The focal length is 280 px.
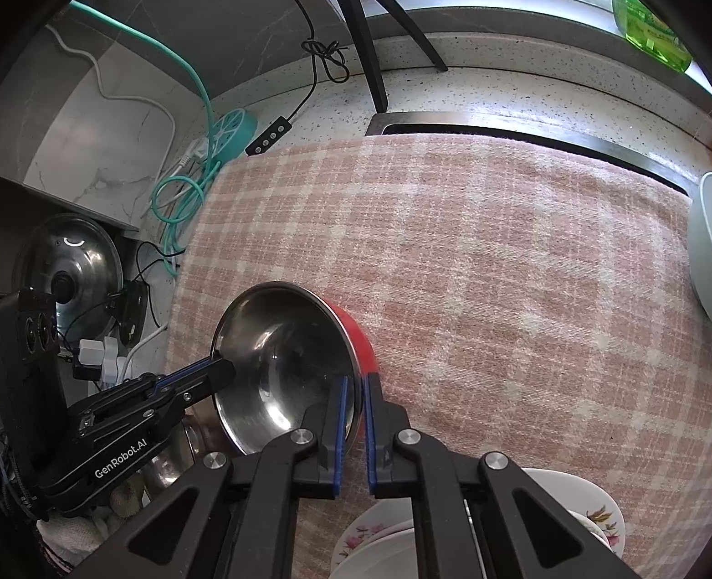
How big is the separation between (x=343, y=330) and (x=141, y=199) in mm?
500

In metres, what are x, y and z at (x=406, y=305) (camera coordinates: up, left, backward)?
(-0.010, -0.032, -0.175)

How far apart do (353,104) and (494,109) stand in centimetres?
16.7

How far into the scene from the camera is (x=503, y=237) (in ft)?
0.516

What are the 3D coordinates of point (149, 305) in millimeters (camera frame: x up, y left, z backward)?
(-22, 362, -396)

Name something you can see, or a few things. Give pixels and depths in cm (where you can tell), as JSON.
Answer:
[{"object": "pale blue bowl", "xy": [704, 248]}, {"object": "pot lid", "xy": [67, 261]}, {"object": "pink checked cloth", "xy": [490, 266], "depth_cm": 15.7}]

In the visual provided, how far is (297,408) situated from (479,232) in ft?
0.530

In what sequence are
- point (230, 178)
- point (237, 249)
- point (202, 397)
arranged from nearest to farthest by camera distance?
point (202, 397), point (237, 249), point (230, 178)

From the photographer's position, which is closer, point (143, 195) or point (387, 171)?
point (387, 171)

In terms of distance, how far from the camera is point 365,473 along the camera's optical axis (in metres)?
0.160

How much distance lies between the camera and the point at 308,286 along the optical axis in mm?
210

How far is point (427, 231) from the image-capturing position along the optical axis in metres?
0.181

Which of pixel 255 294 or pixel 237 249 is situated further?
pixel 237 249

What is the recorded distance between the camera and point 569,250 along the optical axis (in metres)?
0.136

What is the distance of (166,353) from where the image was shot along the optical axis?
0.283m

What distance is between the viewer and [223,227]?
28.1cm

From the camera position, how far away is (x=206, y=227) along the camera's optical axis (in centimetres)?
29.3

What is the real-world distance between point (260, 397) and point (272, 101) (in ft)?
1.476
